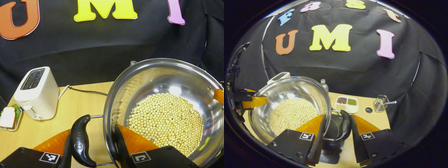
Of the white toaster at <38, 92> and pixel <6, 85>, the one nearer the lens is the white toaster at <38, 92>.
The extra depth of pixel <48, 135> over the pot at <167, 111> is 10.2 cm.
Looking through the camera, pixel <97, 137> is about 31.7 cm away.
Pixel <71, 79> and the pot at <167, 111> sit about 56.8 cm from each other.
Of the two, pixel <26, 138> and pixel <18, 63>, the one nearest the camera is pixel <26, 138>.
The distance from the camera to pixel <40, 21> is 35.4 cm.
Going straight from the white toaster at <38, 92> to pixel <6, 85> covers 48.0 cm.
